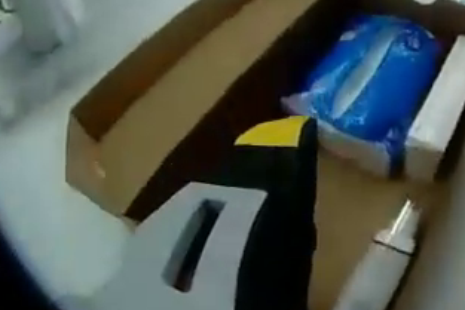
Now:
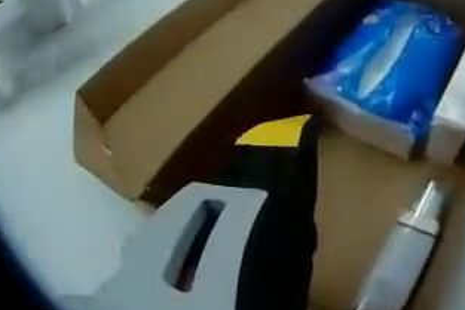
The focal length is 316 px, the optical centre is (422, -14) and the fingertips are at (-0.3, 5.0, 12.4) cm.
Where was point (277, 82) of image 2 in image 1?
[255, 100]
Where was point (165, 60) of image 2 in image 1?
[153, 78]
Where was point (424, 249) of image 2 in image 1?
[399, 268]
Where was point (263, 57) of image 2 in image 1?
[238, 78]
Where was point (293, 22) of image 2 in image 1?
[267, 43]
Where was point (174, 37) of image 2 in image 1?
[161, 56]
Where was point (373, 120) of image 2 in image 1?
[348, 140]
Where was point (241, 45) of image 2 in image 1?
[222, 63]
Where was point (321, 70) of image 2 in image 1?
[298, 89]
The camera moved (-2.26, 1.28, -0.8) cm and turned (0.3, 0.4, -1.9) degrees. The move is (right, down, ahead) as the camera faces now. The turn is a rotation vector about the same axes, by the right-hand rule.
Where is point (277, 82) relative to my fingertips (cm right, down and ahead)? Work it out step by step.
In image 1: (255, 100)
Lens distortion: too large to triangulate
Depth by eye ≈ 19.8 cm
Right of the camera ≈ -10.2 cm
Down from the camera ≈ 6.8 cm
Offset = (right, down, depth) - fingertips = (-10.2, 6.8, 19.8) - (-0.3, 5.0, 12.4) = (-9.9, 1.8, 7.4) cm
Between the fingers? no
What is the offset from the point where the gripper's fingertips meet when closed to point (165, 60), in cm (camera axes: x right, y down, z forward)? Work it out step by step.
In image 1: (153, 78)
Lens distortion: too large to triangulate
Depth by eye ≈ 21.6 cm
Right of the camera ≈ -23.9 cm
Down from the camera ≈ 6.9 cm
Offset = (right, down, depth) - fingertips = (-23.9, 6.9, 21.6) - (-0.3, 5.0, 12.4) = (-23.6, 1.9, 9.2) cm
Between the fingers? no
